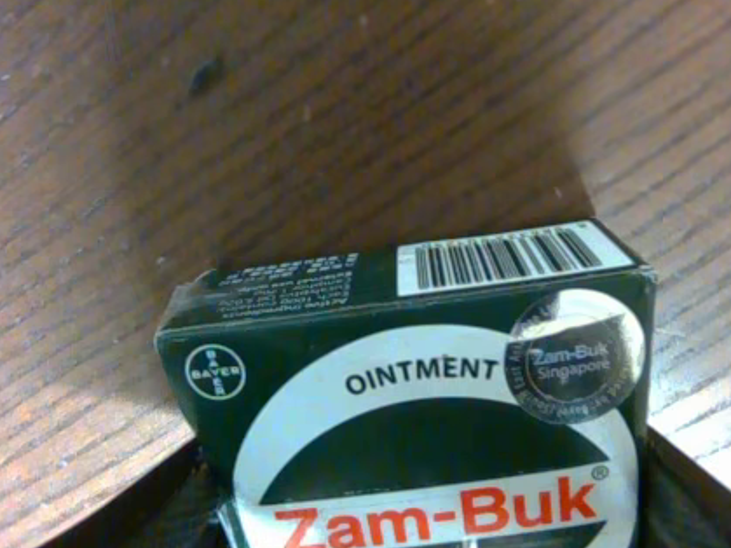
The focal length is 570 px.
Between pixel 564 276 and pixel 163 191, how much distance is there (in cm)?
6.2

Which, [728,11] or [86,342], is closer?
[728,11]

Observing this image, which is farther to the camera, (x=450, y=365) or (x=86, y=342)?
(x=86, y=342)

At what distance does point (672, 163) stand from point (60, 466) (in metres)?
0.120

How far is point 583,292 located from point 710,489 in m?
0.028

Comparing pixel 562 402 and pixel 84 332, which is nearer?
pixel 562 402

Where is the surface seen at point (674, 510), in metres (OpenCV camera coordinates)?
(0.037, 0.028, 0.064)

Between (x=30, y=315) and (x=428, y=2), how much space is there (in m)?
0.081

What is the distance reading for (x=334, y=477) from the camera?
3.02 inches

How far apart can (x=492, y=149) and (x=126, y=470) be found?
88mm

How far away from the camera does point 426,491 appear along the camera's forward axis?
0.249 feet

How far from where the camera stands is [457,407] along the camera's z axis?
7.2 cm

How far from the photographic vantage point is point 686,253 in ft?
0.289

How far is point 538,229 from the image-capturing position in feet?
0.281

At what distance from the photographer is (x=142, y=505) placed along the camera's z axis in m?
0.070

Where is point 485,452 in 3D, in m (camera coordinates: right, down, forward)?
(0.016, 0.023, 0.073)

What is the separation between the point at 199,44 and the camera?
0.083 meters

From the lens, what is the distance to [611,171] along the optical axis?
3.32 inches

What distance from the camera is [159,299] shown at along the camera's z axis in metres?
0.098

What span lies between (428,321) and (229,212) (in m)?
0.040

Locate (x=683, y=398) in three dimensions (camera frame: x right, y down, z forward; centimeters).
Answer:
(5.8, 2.3, 9.8)
